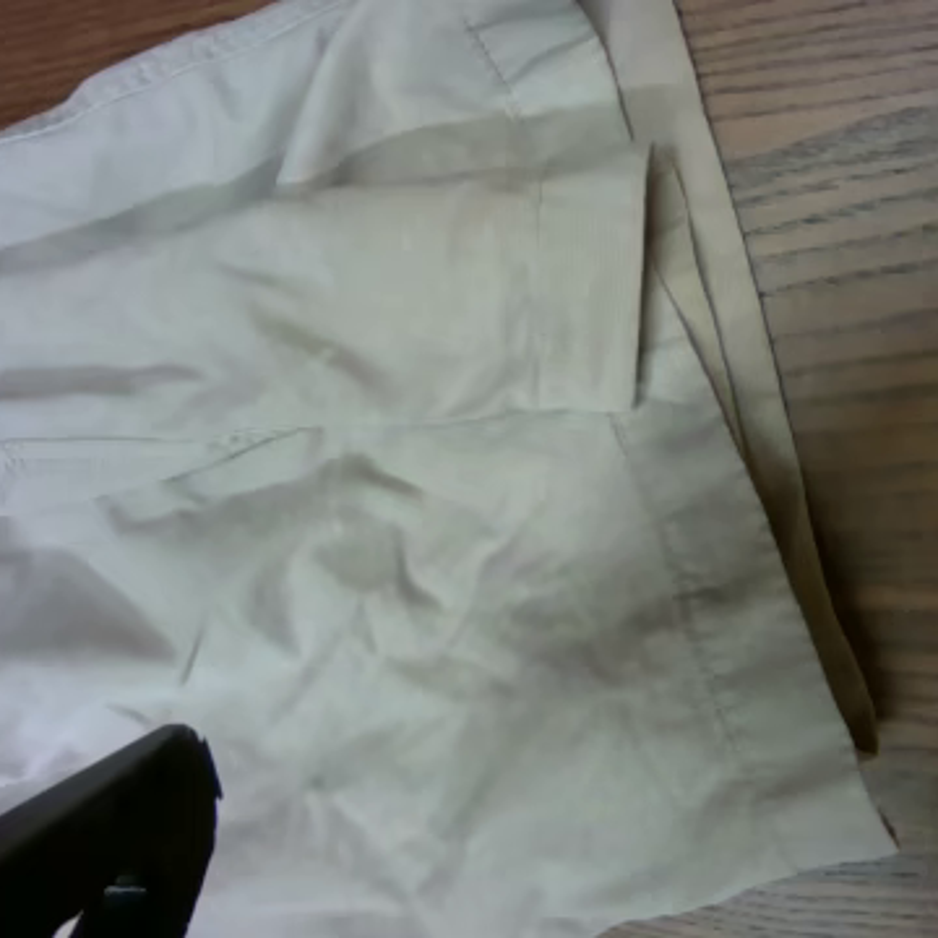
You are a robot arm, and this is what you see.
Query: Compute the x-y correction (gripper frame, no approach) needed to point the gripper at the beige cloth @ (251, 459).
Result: left: 10.7 centimetres, down: 3.9 centimetres
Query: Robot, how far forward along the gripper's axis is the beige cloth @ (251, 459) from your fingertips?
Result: 17.4 centimetres
